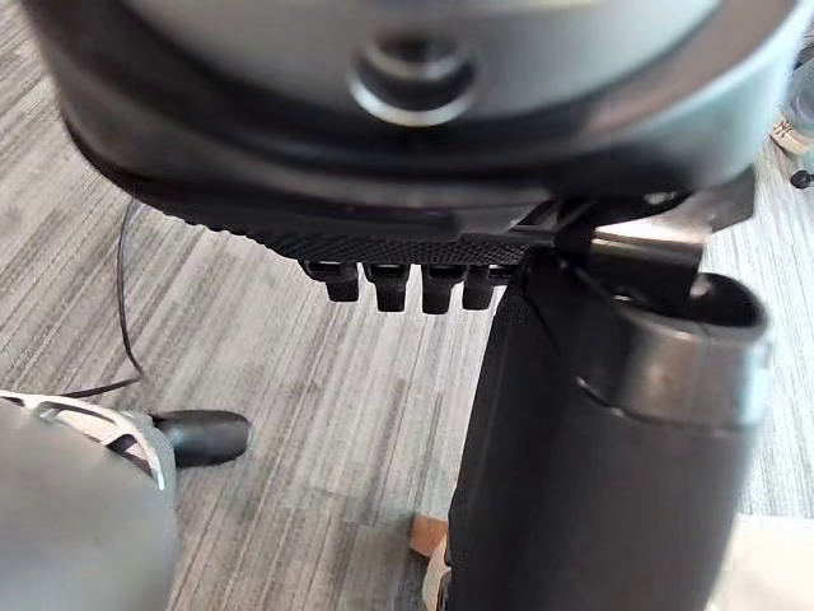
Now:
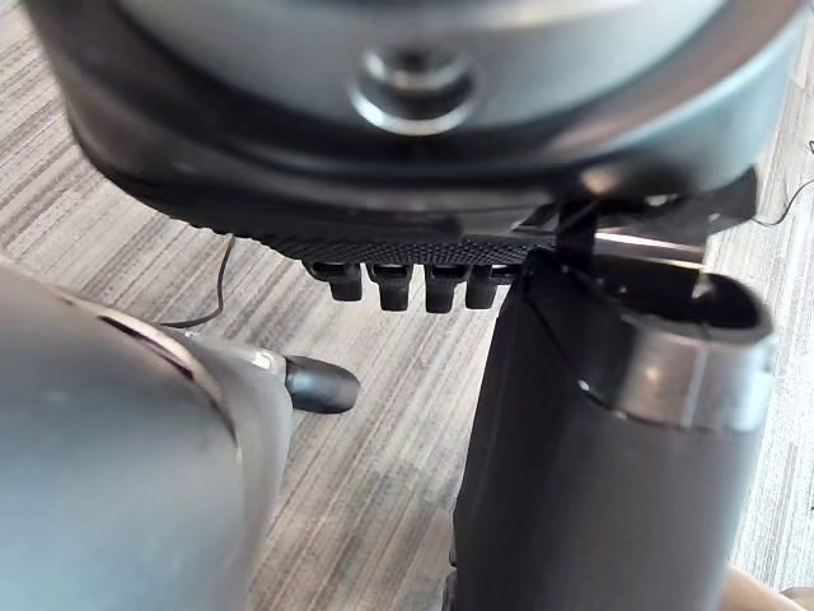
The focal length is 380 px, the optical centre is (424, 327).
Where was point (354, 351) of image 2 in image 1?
[238, 391]
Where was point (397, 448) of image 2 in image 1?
[305, 478]
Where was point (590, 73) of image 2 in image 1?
moved
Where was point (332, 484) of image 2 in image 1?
[238, 534]
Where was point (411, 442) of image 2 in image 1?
[319, 467]
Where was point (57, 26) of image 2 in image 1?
on the gripper
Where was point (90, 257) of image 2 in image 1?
out of view
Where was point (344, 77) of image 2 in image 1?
moved
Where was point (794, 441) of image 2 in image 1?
hidden
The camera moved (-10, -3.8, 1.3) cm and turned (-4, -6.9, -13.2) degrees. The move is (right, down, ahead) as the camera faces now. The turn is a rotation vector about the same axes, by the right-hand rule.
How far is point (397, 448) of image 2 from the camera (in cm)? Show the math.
In image 1: (305, 478)
Lens distortion: small
With the camera's turn undone = (305, 478) rotated by (4, 6.9, 13.2) degrees = (329, 420)
Parallax in x = 329 - 397 = -68 px
Pixels from centre = 329 - 424 = -95 px
Depth = (focal length · move right - pixels from centre · move ahead) / parallax = (380 · (-10) - (-95) · 1.3) / (-68) = (-3800 - (-123.5)) / (-68) = -3676.5 / (-68) = 54.1 cm
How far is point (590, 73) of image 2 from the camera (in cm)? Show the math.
In image 1: it moved, so can't triangulate
Depth by eye ≈ 4.3 cm
